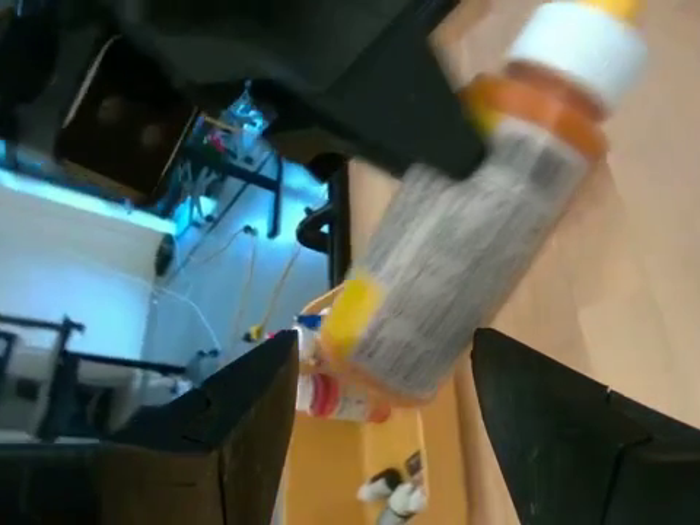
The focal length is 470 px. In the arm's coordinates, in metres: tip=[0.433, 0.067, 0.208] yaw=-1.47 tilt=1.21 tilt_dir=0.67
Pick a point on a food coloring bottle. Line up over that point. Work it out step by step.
Food coloring bottle: at (446, 248)
Spot straight below the gripper: (391, 348)
Error right in the image ~ 0.022 m
Error up in the image ~ 0.016 m
Image right, in the arm's axes = (cos(yaw), sin(yaw)) = (cos(-1.47), sin(-1.47)) = (0.101, -0.995)
Image up, in the arm's axes = (-sin(yaw), cos(yaw)) = (0.995, 0.101)
Move = error right * image right + error up * image up = 0.022 * (0.101, -0.995) + 0.016 * (0.995, 0.101) = (0.018, -0.020) m
New position = tip + move = (0.433, 0.067) + (0.018, -0.020) = (0.451, 0.047) m
Length of the move = sqrt(0.018**2 + (-0.020)**2) = 0.027 m
Lined up already (within 0.02 m)? 0.027 >= 0.02, so no
